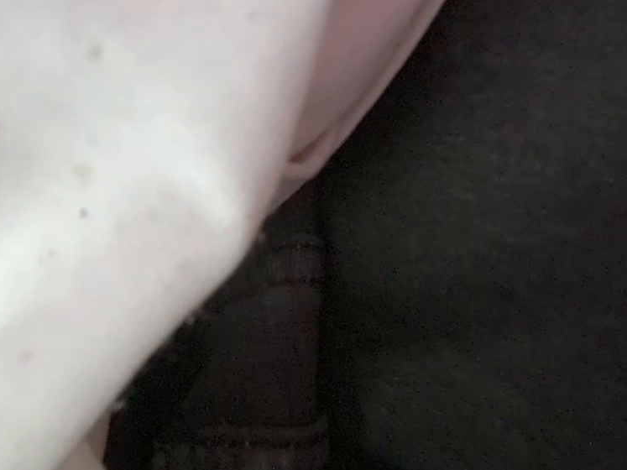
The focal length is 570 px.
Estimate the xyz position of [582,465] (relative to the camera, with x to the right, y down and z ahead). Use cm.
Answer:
(4.1, 3.3, 8.9)

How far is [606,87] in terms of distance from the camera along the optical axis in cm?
9.7

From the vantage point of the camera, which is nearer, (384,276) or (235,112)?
(235,112)

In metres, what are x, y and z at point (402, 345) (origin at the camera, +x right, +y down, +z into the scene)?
(0.016, 0.020, 0.110)

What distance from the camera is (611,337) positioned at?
0.296 feet

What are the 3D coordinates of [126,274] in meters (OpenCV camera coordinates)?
(-0.020, 0.004, 0.059)

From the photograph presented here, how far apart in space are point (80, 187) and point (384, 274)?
0.070m

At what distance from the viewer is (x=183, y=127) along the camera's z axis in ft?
0.171

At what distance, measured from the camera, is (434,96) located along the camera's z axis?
0.113 meters

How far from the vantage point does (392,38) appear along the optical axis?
0.347 ft

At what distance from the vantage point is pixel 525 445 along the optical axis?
0.305 ft

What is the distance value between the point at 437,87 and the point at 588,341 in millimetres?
50

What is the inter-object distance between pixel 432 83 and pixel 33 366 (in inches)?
3.36

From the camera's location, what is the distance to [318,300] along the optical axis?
0.123 meters

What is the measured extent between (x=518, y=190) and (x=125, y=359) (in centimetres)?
7.0

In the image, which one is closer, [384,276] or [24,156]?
[24,156]

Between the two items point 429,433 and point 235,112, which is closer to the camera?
point 235,112

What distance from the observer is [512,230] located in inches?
3.92

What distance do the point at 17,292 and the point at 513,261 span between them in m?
0.077

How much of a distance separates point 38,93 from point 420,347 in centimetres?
7.8

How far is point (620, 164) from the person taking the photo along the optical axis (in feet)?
0.309
